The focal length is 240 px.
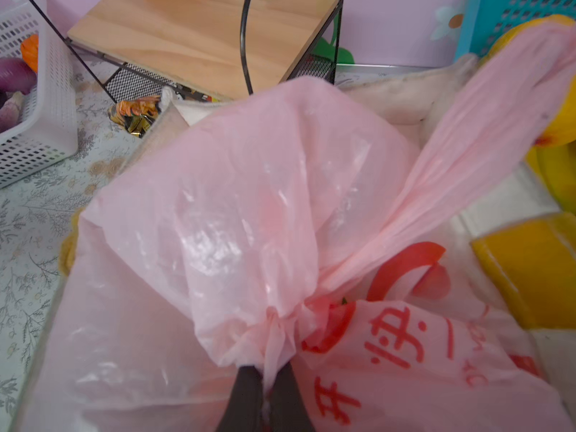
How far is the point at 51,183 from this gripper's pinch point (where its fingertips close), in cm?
52.8

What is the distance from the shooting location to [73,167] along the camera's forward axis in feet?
1.33

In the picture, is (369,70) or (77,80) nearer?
(369,70)

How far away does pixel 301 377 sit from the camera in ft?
0.35

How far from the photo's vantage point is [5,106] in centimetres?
43.0

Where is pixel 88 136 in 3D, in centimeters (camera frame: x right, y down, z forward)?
(-38.5, -14.2, 42.7)

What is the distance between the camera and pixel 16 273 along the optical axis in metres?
0.34

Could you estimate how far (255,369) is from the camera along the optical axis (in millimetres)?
74

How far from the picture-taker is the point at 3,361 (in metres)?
0.30

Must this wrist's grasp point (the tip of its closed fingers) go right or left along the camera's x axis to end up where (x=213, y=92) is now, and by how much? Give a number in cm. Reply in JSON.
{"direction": "left", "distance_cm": 5.8}

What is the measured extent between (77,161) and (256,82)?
1.352 feet

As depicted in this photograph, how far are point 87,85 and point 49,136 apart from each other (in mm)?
200

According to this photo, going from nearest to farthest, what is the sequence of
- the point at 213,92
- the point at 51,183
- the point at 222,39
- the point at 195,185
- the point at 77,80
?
the point at 195,185
the point at 213,92
the point at 222,39
the point at 51,183
the point at 77,80

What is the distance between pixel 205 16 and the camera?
24.9 cm

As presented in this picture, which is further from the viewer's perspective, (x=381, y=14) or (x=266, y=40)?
(x=381, y=14)

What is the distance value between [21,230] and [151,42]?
0.39 m

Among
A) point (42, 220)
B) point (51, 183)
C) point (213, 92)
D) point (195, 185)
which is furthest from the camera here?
point (51, 183)

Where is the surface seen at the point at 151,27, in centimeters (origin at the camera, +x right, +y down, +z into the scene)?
(-15.3, -19.7, 25.2)

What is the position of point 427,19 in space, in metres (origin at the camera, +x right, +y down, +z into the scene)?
(0.203, -0.272, 0.371)

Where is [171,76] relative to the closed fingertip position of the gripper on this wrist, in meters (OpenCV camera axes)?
(-0.104, -0.177, 0.129)

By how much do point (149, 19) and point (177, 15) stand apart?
3.5 cm

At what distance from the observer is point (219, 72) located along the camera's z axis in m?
0.22

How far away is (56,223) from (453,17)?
26.79 inches

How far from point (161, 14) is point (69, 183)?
0.32 metres

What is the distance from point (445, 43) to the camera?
0.39 metres

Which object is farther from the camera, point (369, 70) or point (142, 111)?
point (369, 70)
